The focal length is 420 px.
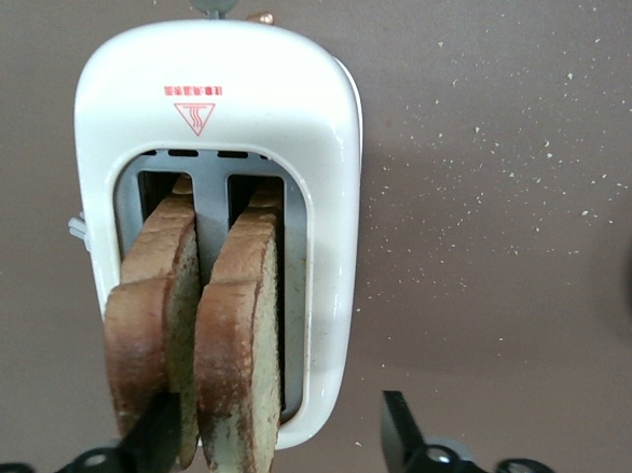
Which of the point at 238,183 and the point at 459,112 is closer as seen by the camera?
the point at 238,183

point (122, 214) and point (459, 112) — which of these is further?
point (459, 112)

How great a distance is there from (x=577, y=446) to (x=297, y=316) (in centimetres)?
37.7

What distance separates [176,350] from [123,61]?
0.380ft

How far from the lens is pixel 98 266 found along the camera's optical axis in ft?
0.653

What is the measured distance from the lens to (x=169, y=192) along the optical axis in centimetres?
20.5

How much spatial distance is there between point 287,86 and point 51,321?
14.81 inches

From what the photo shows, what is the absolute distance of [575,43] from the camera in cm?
29.4

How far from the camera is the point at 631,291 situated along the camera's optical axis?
13.75 inches

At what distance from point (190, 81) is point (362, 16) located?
0.182 metres

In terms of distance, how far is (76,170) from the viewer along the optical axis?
0.350 metres

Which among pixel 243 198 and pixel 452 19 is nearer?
pixel 243 198

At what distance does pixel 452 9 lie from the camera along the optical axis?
0.958 feet

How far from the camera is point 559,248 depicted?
342 mm

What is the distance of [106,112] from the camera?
0.558ft

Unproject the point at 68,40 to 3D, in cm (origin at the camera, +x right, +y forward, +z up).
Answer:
(-18.9, 31.6, 15.0)

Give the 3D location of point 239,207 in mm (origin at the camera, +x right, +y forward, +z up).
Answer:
(-36, 197, 14)

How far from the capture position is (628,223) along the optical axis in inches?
13.03

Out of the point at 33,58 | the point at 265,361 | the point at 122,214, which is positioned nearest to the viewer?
the point at 265,361

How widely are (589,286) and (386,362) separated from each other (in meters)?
0.184

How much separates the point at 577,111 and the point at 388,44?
146 millimetres

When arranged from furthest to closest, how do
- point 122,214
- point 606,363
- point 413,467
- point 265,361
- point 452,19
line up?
point 606,363, point 452,19, point 122,214, point 265,361, point 413,467

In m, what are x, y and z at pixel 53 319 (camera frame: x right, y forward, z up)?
(-0.260, 0.403, -0.082)
